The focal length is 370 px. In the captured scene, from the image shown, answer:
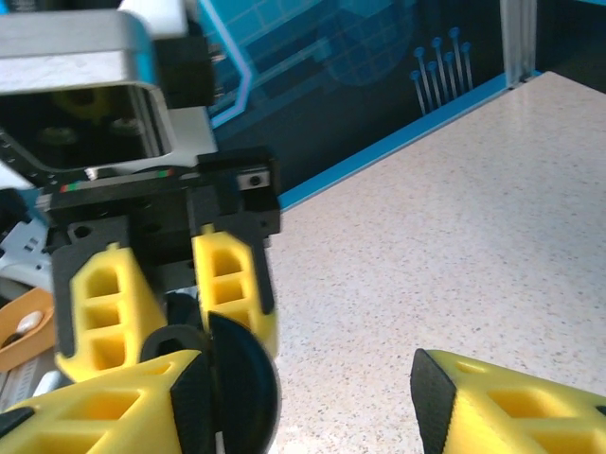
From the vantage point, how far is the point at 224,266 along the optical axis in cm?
14.0

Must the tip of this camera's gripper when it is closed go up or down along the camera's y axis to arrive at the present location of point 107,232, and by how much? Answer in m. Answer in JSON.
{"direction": "up", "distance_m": 0.034}

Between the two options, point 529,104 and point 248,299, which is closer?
point 248,299

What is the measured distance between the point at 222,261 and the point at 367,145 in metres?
0.723

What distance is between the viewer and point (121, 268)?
12.7 centimetres

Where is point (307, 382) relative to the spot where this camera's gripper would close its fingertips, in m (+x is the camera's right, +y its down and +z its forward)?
(0.003, 0.176, 0.420)

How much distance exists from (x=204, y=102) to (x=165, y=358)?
0.081 m

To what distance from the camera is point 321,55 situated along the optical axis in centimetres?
67.1

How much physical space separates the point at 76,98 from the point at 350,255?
55.6 cm

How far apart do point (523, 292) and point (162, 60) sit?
1.648 feet

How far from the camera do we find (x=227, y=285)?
0.133 metres

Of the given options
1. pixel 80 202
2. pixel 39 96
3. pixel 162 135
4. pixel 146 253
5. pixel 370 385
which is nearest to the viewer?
pixel 39 96

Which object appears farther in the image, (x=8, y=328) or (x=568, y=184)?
(x=8, y=328)

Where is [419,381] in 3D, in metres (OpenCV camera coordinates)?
(0.027, 0.036, 0.088)

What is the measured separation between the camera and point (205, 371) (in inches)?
3.57

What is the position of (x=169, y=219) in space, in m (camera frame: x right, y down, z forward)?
(-0.056, -0.005, 0.154)

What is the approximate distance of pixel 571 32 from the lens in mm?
633

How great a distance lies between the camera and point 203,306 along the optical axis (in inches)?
5.04

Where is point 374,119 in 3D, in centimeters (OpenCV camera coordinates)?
(14.8, -23.4, 77.9)

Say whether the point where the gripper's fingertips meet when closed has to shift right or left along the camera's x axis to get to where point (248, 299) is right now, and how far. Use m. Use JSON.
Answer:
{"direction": "left", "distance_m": 0.021}

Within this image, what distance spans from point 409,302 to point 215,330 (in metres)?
0.458

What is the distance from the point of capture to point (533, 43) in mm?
718

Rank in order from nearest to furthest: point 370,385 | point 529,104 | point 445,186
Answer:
1. point 370,385
2. point 445,186
3. point 529,104

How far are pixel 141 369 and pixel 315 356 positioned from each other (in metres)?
0.482

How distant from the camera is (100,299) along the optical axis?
0.123 metres

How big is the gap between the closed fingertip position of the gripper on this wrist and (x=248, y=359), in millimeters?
20

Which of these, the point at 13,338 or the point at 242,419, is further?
the point at 13,338
